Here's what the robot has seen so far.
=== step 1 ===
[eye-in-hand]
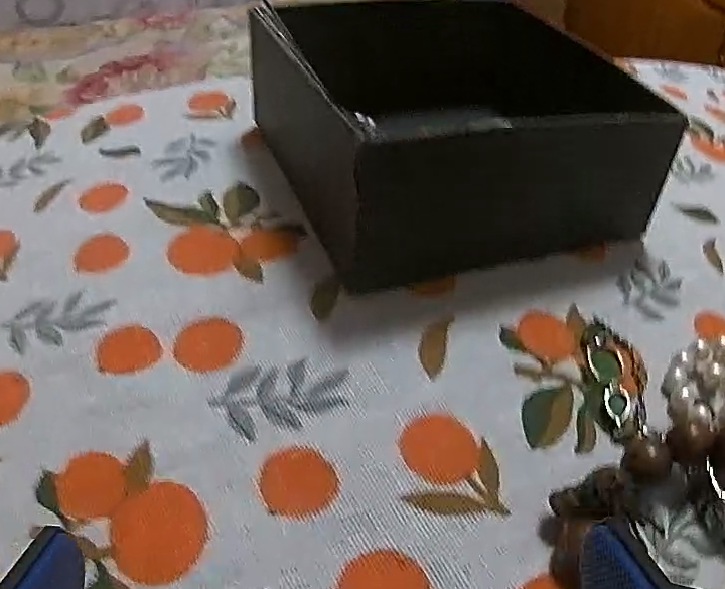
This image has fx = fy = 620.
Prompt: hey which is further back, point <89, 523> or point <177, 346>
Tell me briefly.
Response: Point <177, 346>.

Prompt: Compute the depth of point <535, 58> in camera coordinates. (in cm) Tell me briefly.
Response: I'd say 26.6 cm.

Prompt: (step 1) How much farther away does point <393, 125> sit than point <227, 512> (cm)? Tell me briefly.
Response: Looks like 14.1 cm.

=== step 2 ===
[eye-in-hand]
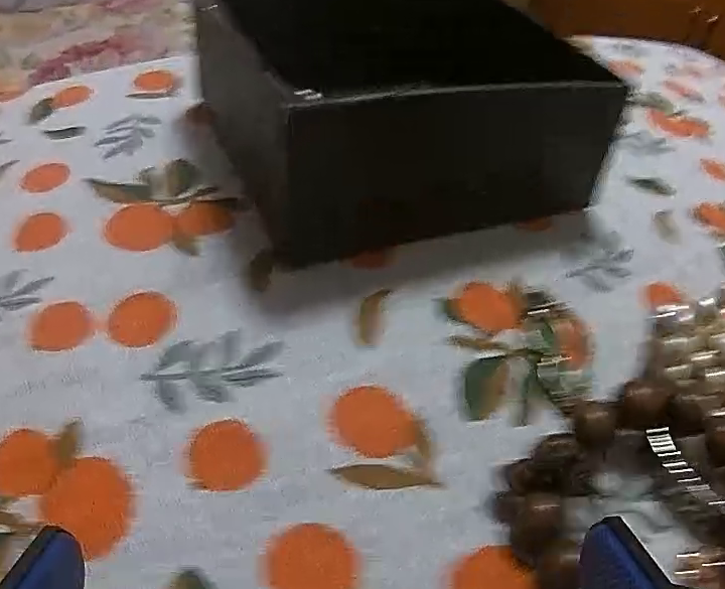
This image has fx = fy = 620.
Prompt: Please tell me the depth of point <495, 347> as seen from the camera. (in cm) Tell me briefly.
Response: 17.6 cm, roughly.

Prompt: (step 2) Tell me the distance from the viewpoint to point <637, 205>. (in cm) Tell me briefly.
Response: About 24.1 cm.

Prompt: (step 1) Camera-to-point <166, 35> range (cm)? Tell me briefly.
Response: That's 114.2 cm.

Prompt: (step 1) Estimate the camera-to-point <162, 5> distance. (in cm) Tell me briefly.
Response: About 180.8 cm from the camera.

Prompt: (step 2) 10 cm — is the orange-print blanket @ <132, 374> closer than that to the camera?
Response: no

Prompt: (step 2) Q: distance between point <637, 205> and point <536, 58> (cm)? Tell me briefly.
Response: They're about 7.4 cm apart.

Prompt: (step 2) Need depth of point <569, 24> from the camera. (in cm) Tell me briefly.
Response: Looks like 168.9 cm.

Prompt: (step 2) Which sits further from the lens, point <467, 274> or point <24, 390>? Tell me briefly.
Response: Point <467, 274> is deeper.

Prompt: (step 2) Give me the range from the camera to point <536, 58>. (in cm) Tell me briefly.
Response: That's 23.8 cm.

